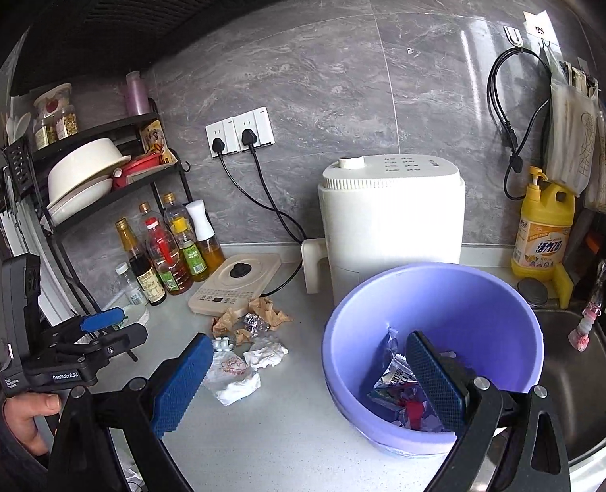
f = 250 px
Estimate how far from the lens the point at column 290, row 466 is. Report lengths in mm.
202
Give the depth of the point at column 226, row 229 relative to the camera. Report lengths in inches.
26.2
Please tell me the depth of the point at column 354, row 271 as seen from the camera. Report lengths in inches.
12.3
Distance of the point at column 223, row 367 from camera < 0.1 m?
No.
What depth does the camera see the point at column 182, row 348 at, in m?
0.415
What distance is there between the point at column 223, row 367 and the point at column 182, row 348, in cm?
15.3
